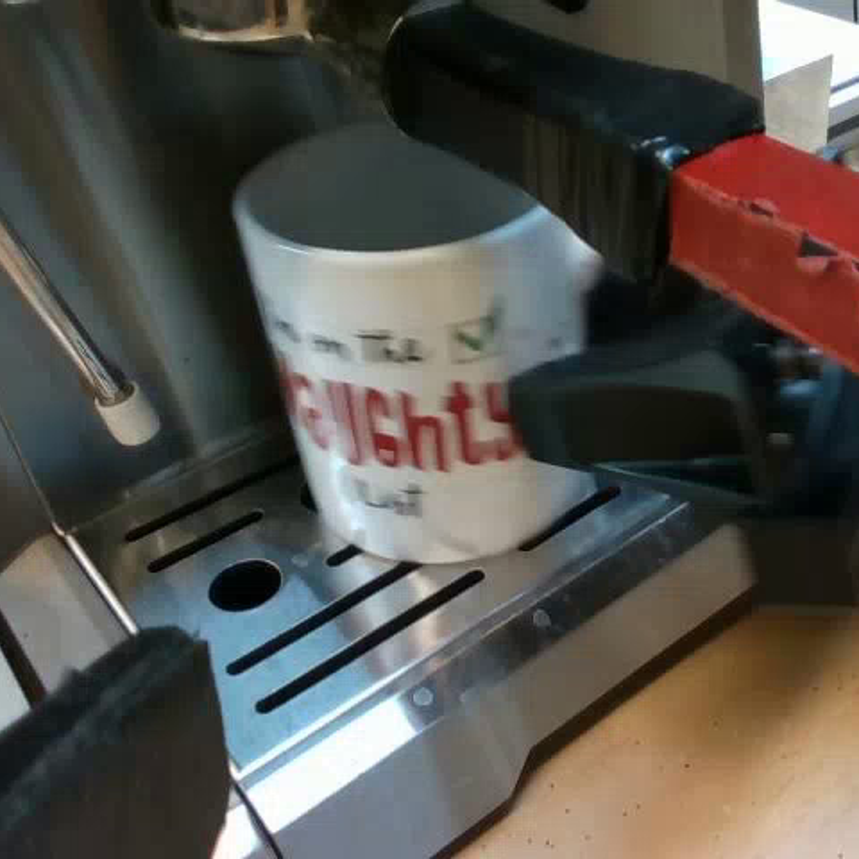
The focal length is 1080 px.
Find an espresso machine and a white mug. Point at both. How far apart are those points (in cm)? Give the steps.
Espresso machine: pixel (126, 161), depth ≈ 27.6 cm
White mug: pixel (412, 342), depth ≈ 25.5 cm
Offset across the image ≈ 8.8 cm
Depth offset = 27.6 − 25.5 = 2.1 cm
Distance = √(offset across the image² + depth offset²) = √(8.8² + 2.1²) = 9.0 cm
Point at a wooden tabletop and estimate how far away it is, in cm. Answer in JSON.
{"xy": [806, 736], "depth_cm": 30.8}
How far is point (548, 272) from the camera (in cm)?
25.8
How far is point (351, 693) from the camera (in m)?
0.26
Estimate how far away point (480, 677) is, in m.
0.27
